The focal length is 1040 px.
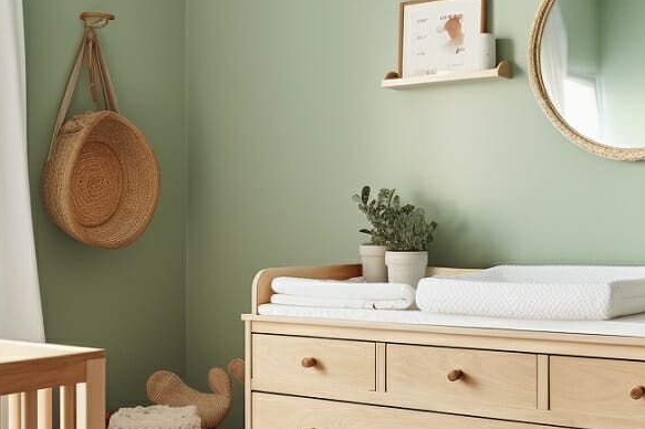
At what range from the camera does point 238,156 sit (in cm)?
321

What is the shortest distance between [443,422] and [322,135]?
3.64ft

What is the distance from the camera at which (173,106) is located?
3.27 metres

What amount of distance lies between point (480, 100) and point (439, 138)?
157 millimetres

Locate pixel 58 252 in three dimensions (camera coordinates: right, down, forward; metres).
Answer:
(-0.74, 0.11, 2.91)

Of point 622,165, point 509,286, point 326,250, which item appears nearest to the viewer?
point 509,286

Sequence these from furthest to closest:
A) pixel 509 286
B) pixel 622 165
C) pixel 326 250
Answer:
pixel 326 250
pixel 622 165
pixel 509 286

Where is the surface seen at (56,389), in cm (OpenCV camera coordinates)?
(-60, 40, 235)

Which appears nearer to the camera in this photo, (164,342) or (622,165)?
(622,165)

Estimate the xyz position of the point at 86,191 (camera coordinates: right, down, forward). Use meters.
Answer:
(-0.65, -0.06, 2.86)

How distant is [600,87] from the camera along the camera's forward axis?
2.53 meters

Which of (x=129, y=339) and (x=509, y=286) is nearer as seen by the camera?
(x=509, y=286)

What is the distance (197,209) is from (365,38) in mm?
791

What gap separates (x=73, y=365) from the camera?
1885 millimetres

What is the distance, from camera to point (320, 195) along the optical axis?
304 cm

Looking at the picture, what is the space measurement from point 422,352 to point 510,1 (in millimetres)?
1003

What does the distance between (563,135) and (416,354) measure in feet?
2.39

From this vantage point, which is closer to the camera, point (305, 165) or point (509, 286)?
point (509, 286)

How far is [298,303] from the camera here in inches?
96.3

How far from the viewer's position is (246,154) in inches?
126

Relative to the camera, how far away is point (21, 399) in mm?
1867

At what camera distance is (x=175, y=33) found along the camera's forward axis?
3292mm

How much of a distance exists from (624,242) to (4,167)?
155cm
